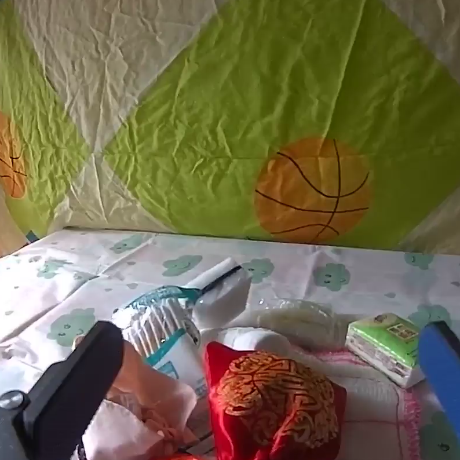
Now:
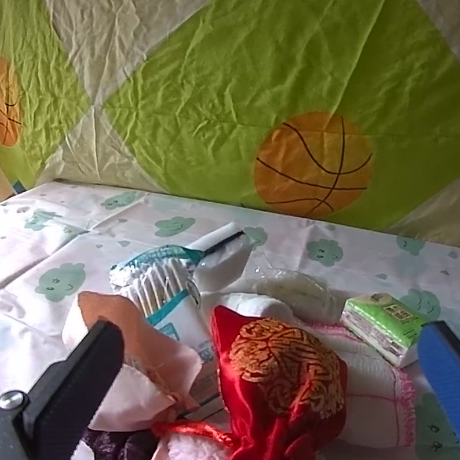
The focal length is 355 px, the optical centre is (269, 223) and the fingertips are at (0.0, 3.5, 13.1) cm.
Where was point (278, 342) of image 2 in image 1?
[264, 375]
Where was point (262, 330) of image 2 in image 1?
[251, 364]
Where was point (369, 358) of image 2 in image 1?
[373, 382]
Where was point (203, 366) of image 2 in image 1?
[198, 402]
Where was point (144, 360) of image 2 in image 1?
[143, 397]
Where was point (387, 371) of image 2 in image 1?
[391, 393]
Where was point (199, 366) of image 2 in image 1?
[193, 402]
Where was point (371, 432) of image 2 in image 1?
[373, 457]
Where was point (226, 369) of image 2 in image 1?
[214, 403]
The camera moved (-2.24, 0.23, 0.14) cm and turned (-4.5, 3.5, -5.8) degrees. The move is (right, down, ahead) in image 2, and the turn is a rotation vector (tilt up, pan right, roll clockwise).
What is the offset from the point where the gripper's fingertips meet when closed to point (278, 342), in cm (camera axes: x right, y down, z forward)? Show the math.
Match in image 1: (264, 375)
Lens distortion: large, but it mostly cancels out here
Corrected for the turn = (264, 375) rotated by (4.5, -3.5, 5.8) degrees = (229, 341)
Disparity in x = 229 - 278 = -49 px
Pixels from centre = 229 - 269 = -40 px
Depth = (focal length * move right - pixels from centre * move ahead) / disparity = (355 * (-2.24) - (-40) * 0.14) / (-49) = (-795.2 - (-5.6)) / (-49) = -789.6 / (-49) = 16.1 cm
Right of the camera ~ 0.4 cm
Down from the camera ~ 5.6 cm
Offset = (right, down, depth) - fingertips = (0.4, 5.6, 16.1) - (0.0, 3.5, 13.1) = (0.4, 2.1, 3.0) cm
Between the fingers? no
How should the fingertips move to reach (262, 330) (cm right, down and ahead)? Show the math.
Match in image 1: (251, 364)
Lens distortion: small
Corrected for the turn = (251, 364) rotated by (4.5, -3.5, 5.8) degrees = (217, 330)
Disparity in x = 217 - 262 = -45 px
Pixels from centre = 217 - 269 = -52 px
Depth = (focal length * move right - pixels from centre * move ahead) / disparity = (355 * (-2.24) - (-52) * 0.14) / (-45) = (-795.2 - (-7.28)) / (-45) = -787.92 / (-45) = 17.5 cm
Right of the camera = (x - centre x) * depth / focal length = (262 - 269) * 17.5 / 355 = -0.3 cm
Down from the camera = (y - centre y) * depth / focal length = (330 - 223) * 17.5 / 355 = 5.3 cm
Offset = (right, down, depth) - fingertips = (-0.3, 5.3, 17.5) - (0.0, 3.5, 13.1) = (-0.3, 1.8, 4.4) cm
Between the fingers? no
